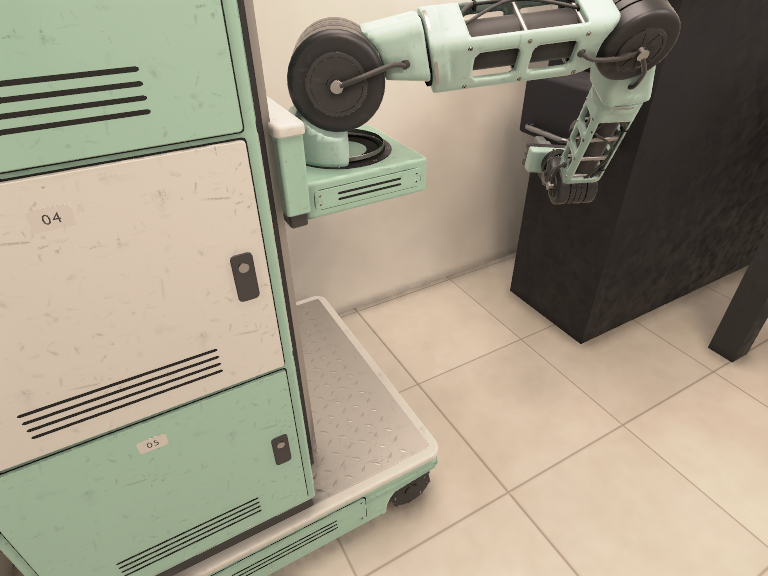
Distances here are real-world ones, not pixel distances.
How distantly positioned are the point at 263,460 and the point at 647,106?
100.0 cm

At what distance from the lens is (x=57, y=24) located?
35.3 centimetres

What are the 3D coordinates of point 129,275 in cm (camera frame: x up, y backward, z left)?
(1.2, -47.1, 24.3)

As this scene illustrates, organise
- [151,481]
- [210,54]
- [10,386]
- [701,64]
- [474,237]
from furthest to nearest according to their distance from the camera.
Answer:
[474,237]
[701,64]
[151,481]
[10,386]
[210,54]

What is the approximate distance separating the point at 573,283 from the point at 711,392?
427 millimetres

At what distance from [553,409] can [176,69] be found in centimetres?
110.1

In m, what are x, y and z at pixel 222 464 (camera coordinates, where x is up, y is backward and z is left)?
(-0.238, -0.666, 0.218)

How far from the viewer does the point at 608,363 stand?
133.3 centimetres

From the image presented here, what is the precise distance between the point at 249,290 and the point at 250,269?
2.7 centimetres

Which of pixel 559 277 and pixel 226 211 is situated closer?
pixel 226 211

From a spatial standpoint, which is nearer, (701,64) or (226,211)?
(226,211)

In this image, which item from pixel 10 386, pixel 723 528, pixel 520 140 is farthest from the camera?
pixel 520 140

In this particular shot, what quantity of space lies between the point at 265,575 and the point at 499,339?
0.854 metres

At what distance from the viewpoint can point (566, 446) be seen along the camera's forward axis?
3.672 feet

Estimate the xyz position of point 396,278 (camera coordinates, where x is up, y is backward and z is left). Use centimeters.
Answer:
(3.0, -156.6, -4.0)

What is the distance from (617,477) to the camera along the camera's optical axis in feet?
3.459

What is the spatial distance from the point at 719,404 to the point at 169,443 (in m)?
1.251

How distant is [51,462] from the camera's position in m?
0.534

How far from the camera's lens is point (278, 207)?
59.9 centimetres

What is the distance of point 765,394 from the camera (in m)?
1.238

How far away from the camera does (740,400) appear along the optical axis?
4.013ft

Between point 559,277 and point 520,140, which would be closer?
point 559,277

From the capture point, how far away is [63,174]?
1.318 feet
